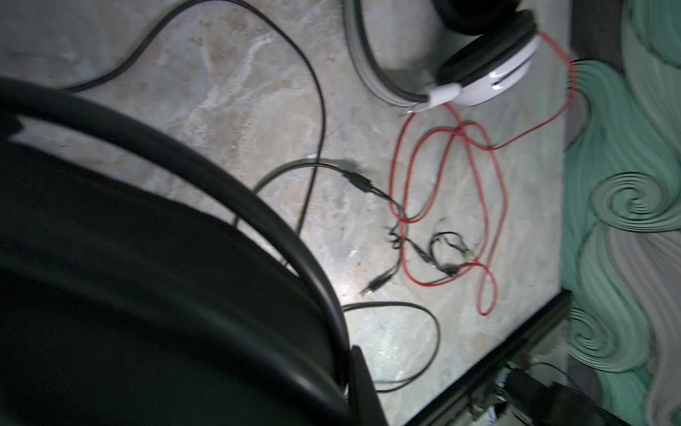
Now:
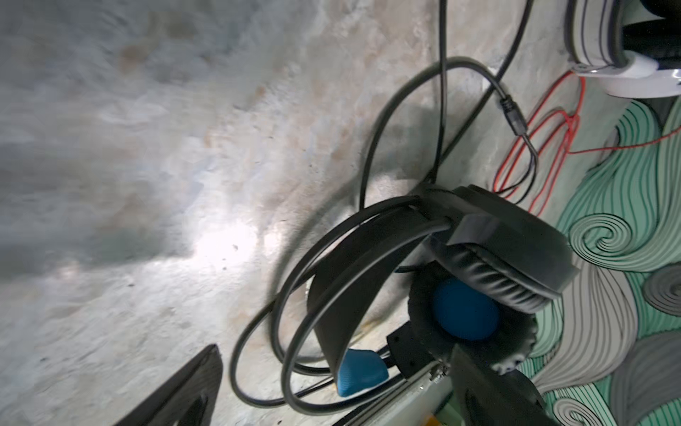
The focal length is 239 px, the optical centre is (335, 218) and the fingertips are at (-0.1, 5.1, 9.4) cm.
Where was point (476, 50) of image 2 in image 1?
[287, 155]
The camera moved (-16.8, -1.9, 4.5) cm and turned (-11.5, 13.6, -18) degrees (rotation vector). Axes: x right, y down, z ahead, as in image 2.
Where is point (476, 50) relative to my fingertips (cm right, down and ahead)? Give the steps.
Same point in image 1: (287, 155)
Lens distortion: small
Without the rotation = (287, 155) rotated by (11.5, -13.6, 18) degrees = (252, 70)
Parallax in x = 252 - 476 = -224 px
Pixels from centre = 252 - 335 = -83 px
Depth = (focal length * move right - pixels from centre * move ahead) / parallax = (239 * (-16.8) - (-83) * 4.5) / (-224) = (-4015.2 - (-373.5)) / (-224) = -3641.7 / (-224) = 16.3 cm
Right of the camera ≈ 9.7 cm
Down from the camera ≈ -10.7 cm
From the fingertips = (right, down, depth) - fingertips = (9.7, -10.7, 16.3) - (-0.1, 5.1, 9.4) = (9.8, -15.8, 6.9) cm
Between the fingers? no
